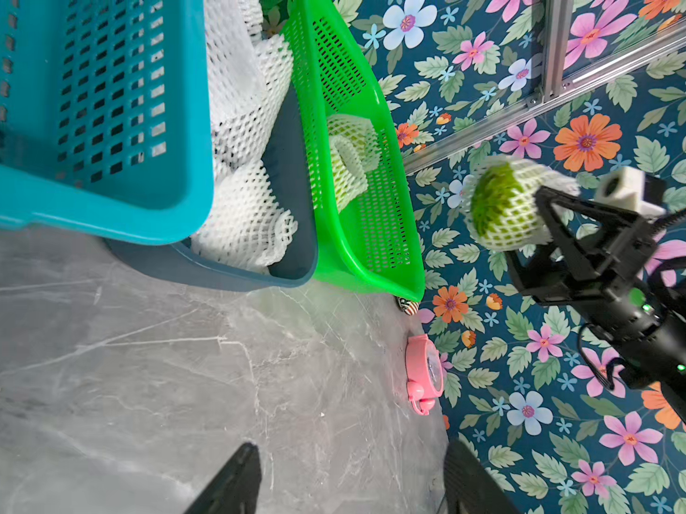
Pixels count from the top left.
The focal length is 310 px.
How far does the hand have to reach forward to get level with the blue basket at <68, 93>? ~5.7 in
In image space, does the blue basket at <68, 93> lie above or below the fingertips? above
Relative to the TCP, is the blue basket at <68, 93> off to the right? no
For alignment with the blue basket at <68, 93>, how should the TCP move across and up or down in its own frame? left 6.6 in, up 3.8 in
